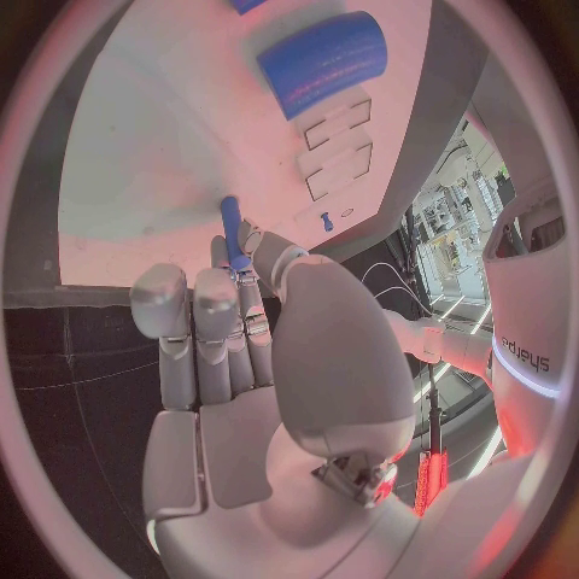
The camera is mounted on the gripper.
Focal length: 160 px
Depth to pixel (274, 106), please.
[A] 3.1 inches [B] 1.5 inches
[A] 3.1 inches
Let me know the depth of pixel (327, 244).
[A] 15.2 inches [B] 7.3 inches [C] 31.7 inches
[A] 15.2 inches
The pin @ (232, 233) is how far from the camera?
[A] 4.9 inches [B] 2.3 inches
[A] 4.9 inches
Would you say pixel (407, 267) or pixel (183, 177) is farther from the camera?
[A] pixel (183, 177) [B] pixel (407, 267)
[B] pixel (407, 267)
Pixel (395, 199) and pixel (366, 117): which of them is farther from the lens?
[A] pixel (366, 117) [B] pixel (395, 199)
[B] pixel (395, 199)
